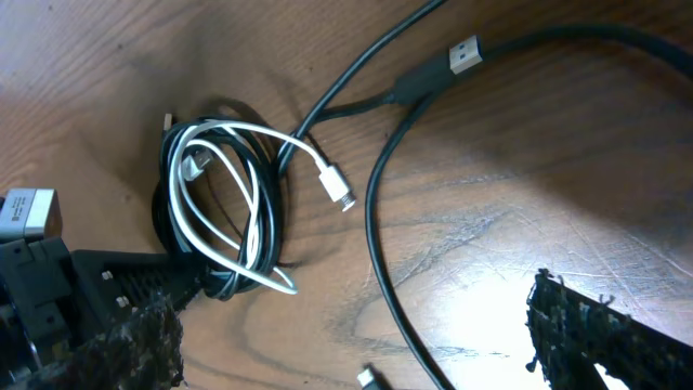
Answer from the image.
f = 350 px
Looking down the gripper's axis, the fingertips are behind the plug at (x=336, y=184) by 10.1 centimeters.
